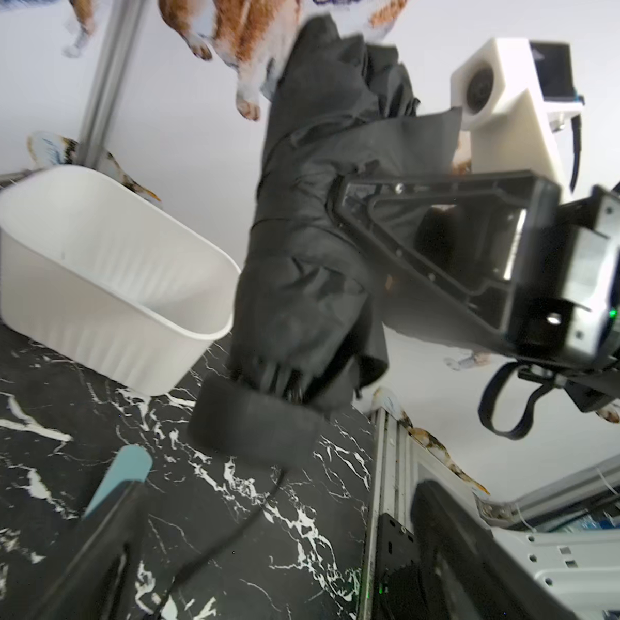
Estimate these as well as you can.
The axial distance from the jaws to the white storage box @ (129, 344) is 234mm.
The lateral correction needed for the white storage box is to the left.
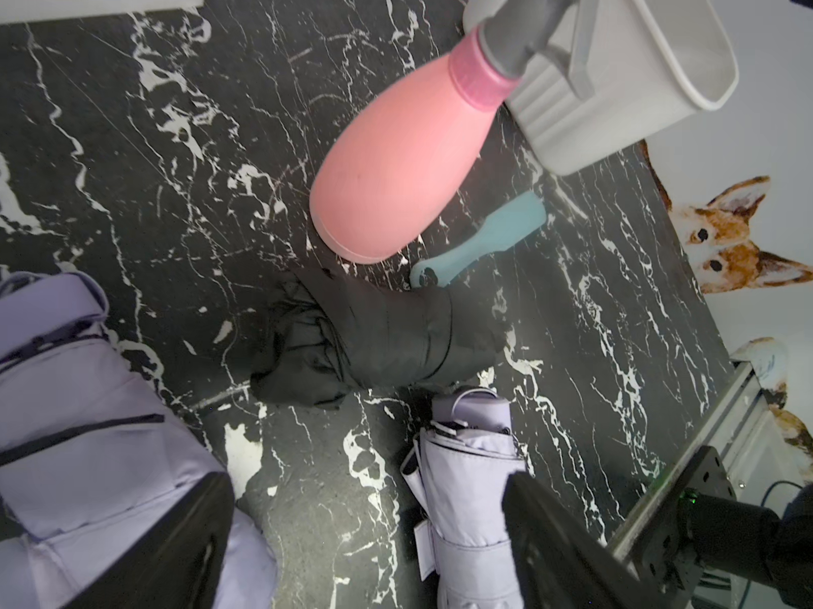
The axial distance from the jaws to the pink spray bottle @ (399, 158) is 123mm.
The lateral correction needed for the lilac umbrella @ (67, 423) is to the left.
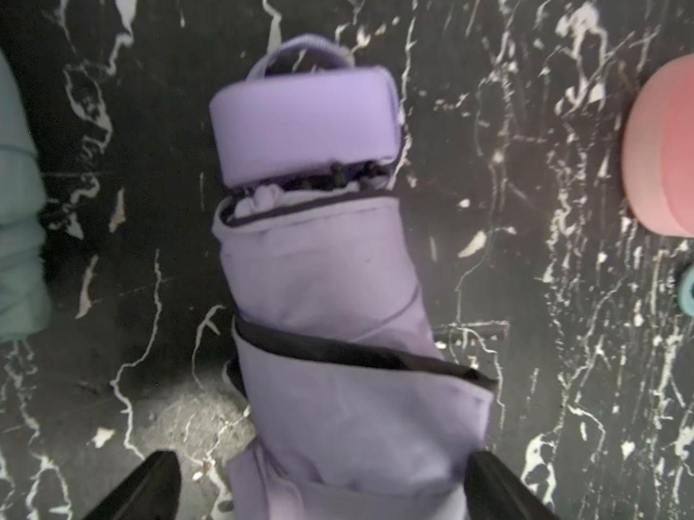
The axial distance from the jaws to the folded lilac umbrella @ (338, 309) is 11mm.
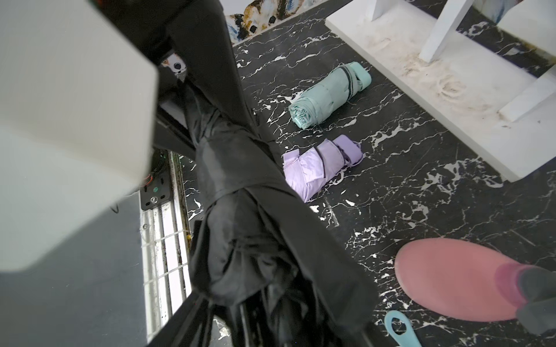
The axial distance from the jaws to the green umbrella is 305mm.
